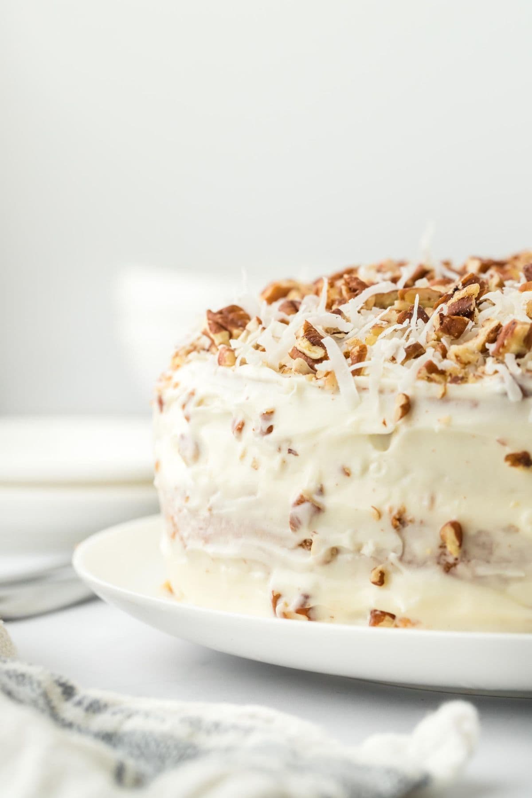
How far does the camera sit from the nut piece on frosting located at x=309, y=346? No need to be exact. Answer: 43 cm
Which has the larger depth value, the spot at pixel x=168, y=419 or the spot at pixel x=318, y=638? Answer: The spot at pixel x=168, y=419
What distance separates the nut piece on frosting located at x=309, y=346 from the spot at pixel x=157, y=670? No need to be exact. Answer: 11 cm
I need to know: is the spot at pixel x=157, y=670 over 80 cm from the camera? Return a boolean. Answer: False
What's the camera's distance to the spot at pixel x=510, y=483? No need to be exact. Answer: 42 cm
